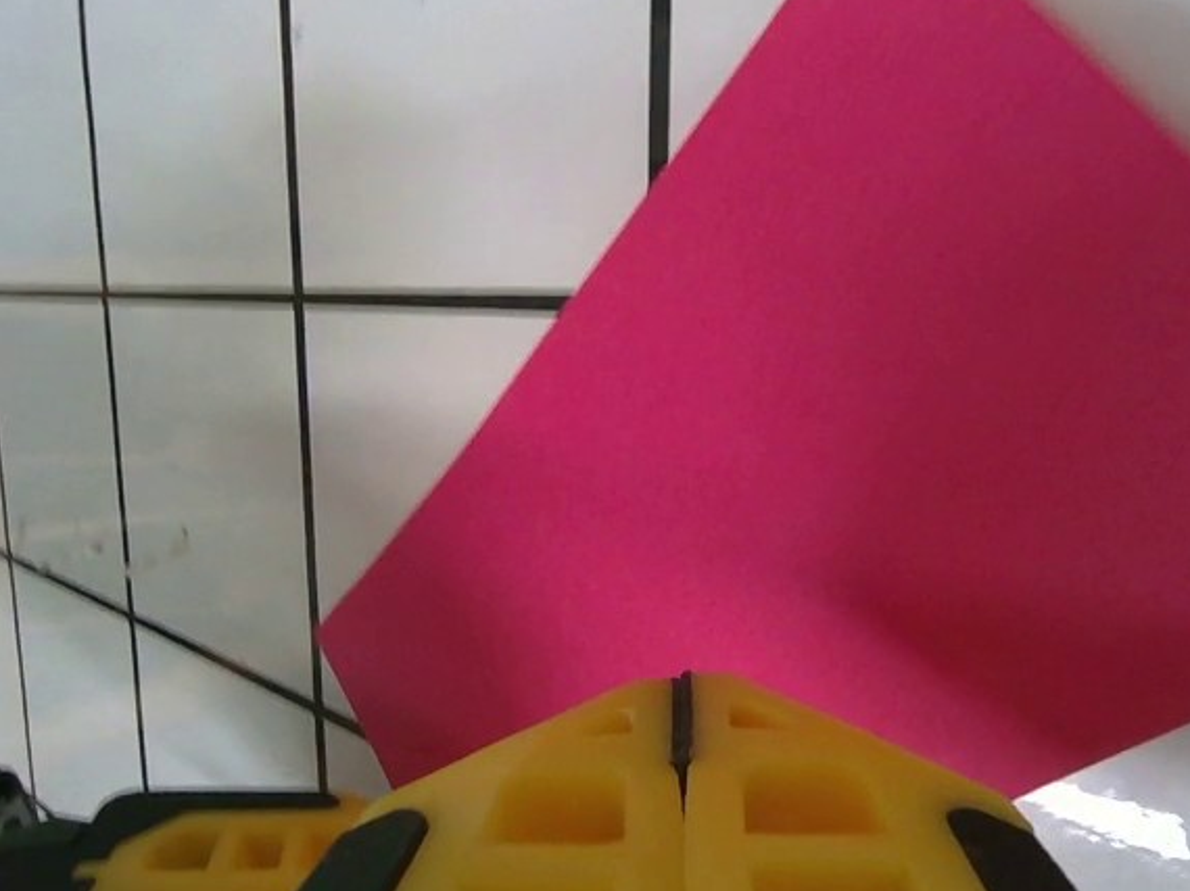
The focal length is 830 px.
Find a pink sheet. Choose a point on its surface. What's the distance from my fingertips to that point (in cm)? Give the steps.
Where the fingertips would meet: at (683, 724), depth ≈ 9.3 cm
Pink sheet: at (923, 422), depth ≈ 10.7 cm
Forward = object depth − fingertip depth = 10.7 − 9.3 = 1.4 cm
Right of the fingertips ≈ 3.1 cm
Down from the fingertips ≈ -3.4 cm
Total distance = √(forward² + right² + down²) = √(1.4² + 3.1² + (-3.4)²) = 4.8 cm
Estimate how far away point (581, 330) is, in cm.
13.5
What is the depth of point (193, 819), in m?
0.14
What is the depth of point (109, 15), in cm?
22.2
